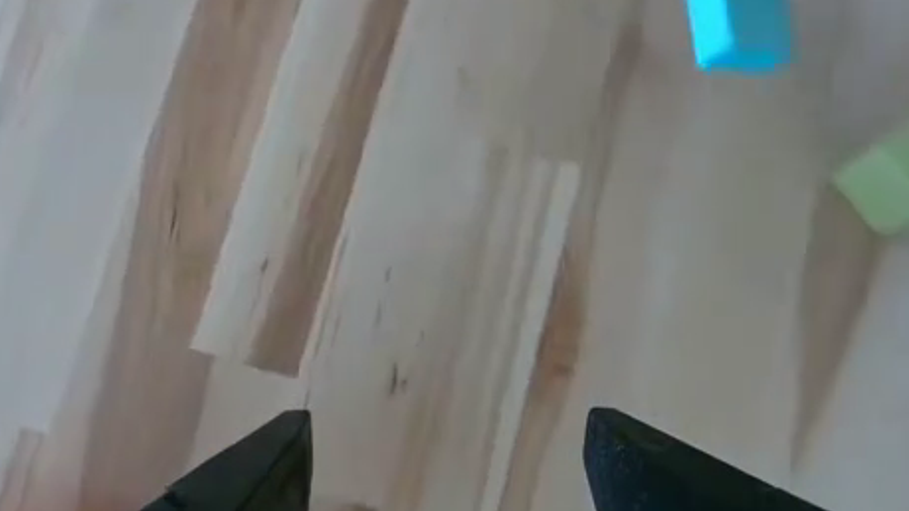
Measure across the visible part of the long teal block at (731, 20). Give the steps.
True span ≈ 3.3 cm
Edge pixels: (690, 20), (789, 20)
Apparent span = 789 - 690 = 99 px
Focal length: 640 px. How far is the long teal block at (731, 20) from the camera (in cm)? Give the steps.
Depth = focal length * true span / apparent span = 640 * 3.3 / 99 = 21.3 cm
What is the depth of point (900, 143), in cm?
23.5
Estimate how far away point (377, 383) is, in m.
0.254
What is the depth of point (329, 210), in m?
0.264
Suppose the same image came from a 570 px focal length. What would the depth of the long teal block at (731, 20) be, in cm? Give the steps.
Depth = focal length * true span / apparent span = 570 * 3.3 / 99 = 19.0 cm
